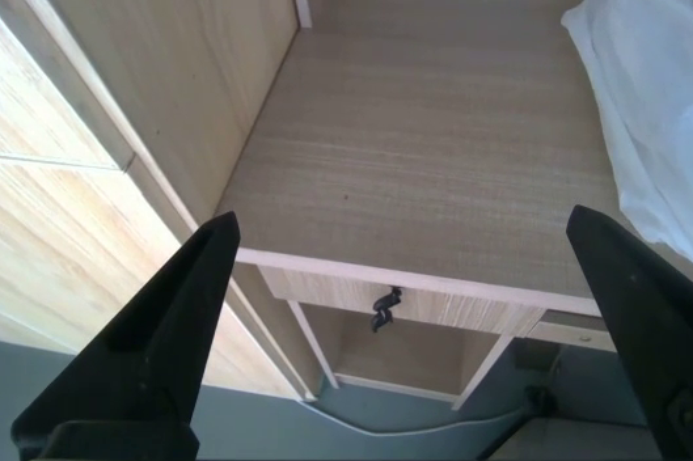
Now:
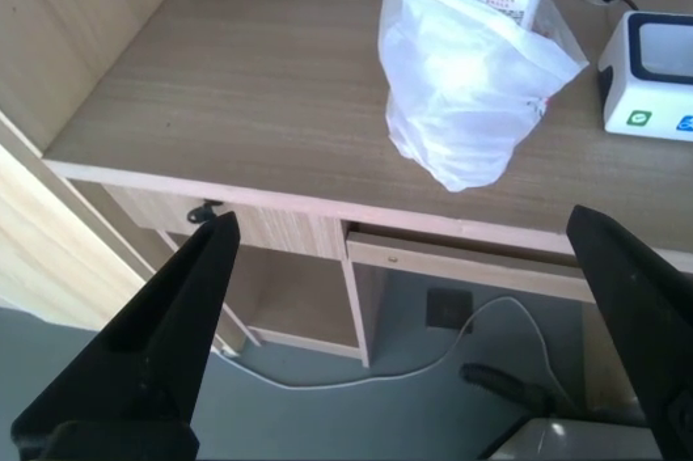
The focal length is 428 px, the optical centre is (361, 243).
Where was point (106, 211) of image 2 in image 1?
[244, 284]
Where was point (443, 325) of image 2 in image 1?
[530, 363]
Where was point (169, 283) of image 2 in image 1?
on the gripper
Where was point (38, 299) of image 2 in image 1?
hidden
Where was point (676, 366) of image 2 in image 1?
on the gripper
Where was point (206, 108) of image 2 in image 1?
[384, 175]
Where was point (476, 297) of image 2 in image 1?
hidden
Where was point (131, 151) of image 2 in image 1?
[312, 232]
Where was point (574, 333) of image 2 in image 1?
hidden
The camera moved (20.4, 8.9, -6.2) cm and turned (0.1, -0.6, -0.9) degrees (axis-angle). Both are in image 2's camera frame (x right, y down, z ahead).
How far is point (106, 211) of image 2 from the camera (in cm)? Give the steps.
Same point in image 1: (244, 284)
Lens distortion: small
Corrected for the turn = (244, 284) rotated by (-0.1, 0.6, 0.9) degrees = (248, 283)
Parallax in x = 248 - 106 = 142 px
Pixels from centre = 248 - 361 = -113 px
Depth = (focal length * move right - pixels from centre * move ahead) / parallax = (428 * 20.4 - (-113) * (-6.2)) / 142 = (8731.2 - 700.6) / 142 = 8030.6 / 142 = 56.6 cm
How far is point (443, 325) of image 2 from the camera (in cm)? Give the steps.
Same point in image 1: (530, 363)
Lens distortion: small
Corrected for the turn = (530, 363) rotated by (-0.1, 0.6, 0.9) degrees = (533, 367)
Parallax in x = 533 - 443 = 90 px
Pixels from centre = 533 - 361 = 172 px
Depth = (focal length * move right - pixels from centre * move ahead) / parallax = (428 * 20.4 - 172 * (-6.2)) / 90 = (8731.2 - (-1066.4)) / 90 = 9797.6 / 90 = 108.9 cm
